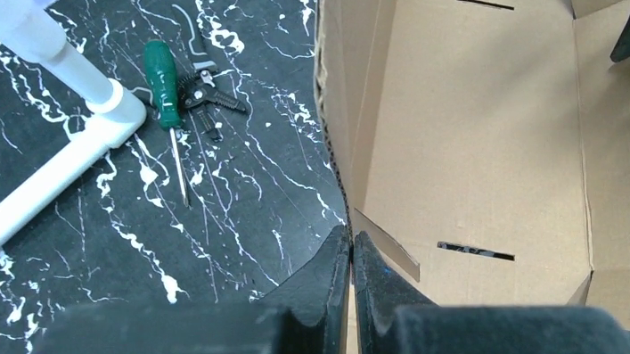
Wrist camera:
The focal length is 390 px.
> Is the box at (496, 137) rightward of where the gripper currently is? (Y/N)
Y
> Compute the distance along the gripper's forward axis from the finger tips to the slit at (444, 245).
Approx. 0.080 metres
> Should the hand be moved left or right to match up with the slit at (444, 245)?
Right
> How much more forward travel do the fingers need to be level with the box?
Approx. 0.166 metres
